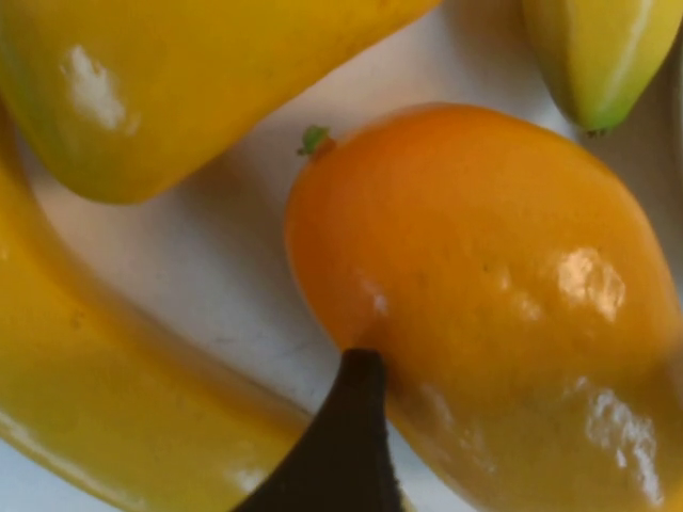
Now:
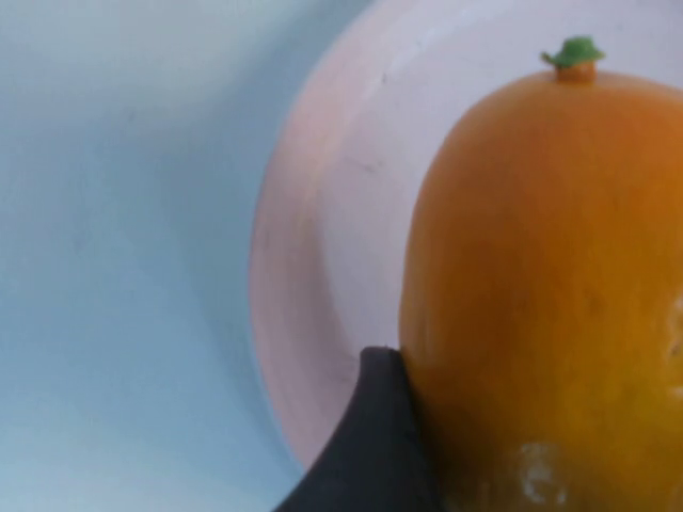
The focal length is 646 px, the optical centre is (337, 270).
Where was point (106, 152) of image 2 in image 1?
out of view
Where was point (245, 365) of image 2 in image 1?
out of view
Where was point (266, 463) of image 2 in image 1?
out of view
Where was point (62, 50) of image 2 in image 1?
out of view
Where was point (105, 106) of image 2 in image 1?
out of view
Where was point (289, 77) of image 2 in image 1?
out of view
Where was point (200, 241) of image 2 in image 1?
out of view
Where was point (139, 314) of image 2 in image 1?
out of view
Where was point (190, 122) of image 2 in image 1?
out of view
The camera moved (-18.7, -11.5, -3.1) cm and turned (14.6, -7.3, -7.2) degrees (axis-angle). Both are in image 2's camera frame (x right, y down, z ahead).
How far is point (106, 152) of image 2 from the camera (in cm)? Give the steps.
Same point in image 1: out of view, so can't triangulate
Depth by eye: about 20.4 cm
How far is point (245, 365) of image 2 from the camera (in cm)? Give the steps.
Same point in image 1: out of view, so can't triangulate
Depth by eye: about 20.3 cm
